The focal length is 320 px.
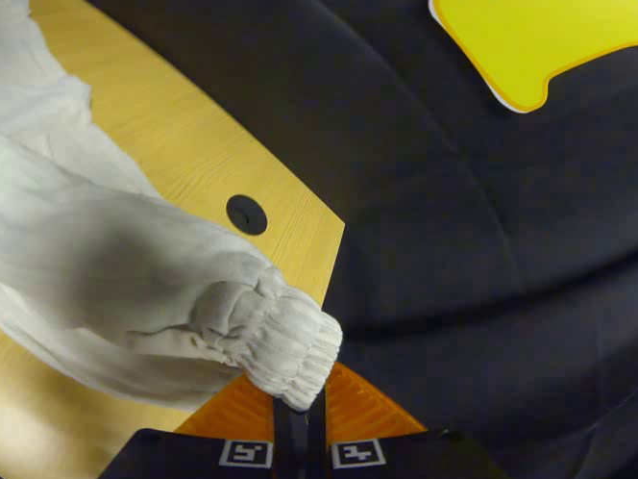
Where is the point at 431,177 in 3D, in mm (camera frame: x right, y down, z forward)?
(175, -105, 441)

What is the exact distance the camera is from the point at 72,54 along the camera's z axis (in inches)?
9.95

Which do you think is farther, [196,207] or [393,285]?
[393,285]

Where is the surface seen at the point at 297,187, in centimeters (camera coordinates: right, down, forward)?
(-3.7, -10.4, 53.0)

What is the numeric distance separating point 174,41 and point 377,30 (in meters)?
0.315

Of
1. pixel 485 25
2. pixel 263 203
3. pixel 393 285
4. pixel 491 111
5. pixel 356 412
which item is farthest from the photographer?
pixel 393 285

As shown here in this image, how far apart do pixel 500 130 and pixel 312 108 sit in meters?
0.270

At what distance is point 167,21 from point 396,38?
1.136 ft

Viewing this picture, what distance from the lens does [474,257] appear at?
53.4 cm

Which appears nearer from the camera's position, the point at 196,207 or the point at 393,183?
the point at 196,207

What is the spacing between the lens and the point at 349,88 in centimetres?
36.5

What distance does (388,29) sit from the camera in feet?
0.910

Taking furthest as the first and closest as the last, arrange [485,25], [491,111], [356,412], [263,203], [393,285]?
[393,285], [263,203], [491,111], [485,25], [356,412]

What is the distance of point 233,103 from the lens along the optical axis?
0.440m

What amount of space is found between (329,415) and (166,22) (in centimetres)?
55.4

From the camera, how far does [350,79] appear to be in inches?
13.85

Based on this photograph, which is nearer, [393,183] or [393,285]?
[393,183]

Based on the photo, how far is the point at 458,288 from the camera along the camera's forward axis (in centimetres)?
58.2

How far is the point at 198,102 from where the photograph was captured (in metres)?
0.417

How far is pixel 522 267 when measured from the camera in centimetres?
49.4

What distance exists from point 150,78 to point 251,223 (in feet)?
0.993

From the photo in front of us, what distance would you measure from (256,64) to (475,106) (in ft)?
1.012

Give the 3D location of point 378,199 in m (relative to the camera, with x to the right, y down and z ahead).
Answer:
(0.103, -0.077, 0.520)
